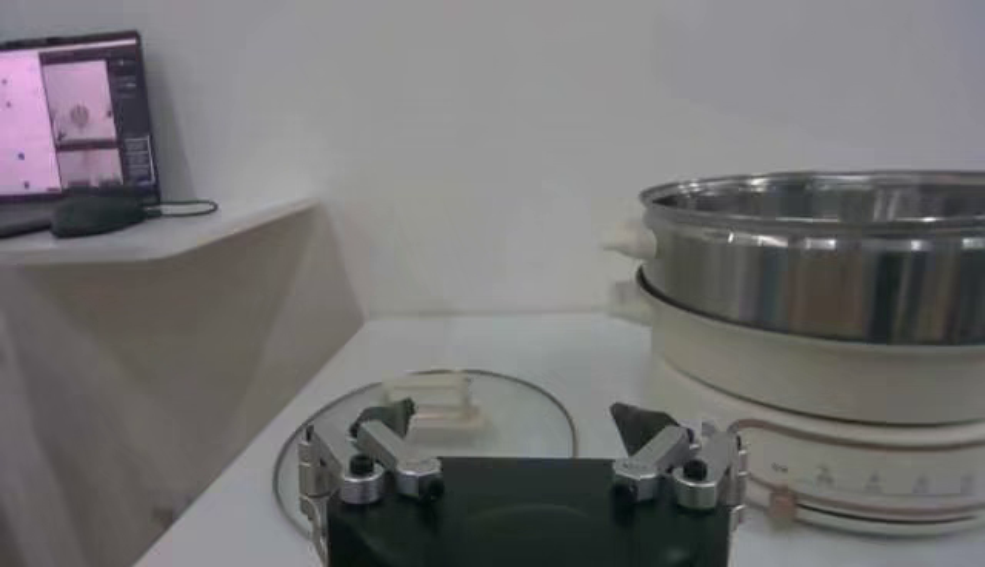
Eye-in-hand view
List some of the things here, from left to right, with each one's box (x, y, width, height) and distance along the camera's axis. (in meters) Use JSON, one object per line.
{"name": "laptop", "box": [0, 31, 160, 206], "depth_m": 0.788}
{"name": "black computer mouse", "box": [51, 196, 97, 41], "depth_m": 0.553}
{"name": "glass pot lid", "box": [274, 370, 303, 166], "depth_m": 0.516}
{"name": "white electric cooker", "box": [606, 173, 379, 363], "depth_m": 0.304}
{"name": "stainless steel steamer pot", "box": [640, 171, 345, 174], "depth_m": 0.282}

